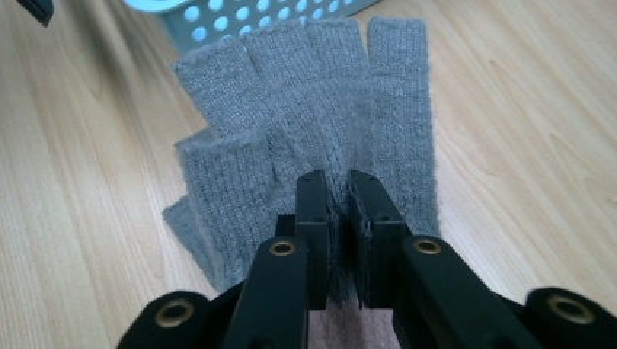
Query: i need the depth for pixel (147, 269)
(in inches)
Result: Somewhere near 7.7 in.
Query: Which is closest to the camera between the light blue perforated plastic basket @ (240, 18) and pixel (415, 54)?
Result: Pixel (415, 54) is in front.
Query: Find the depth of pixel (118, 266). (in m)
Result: Around 0.196 m.
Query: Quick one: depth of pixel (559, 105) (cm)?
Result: 25.2 cm.
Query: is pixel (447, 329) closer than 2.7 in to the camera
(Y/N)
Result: Y
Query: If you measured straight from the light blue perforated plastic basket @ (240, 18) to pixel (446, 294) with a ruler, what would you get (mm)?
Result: Best guess: 197 mm.
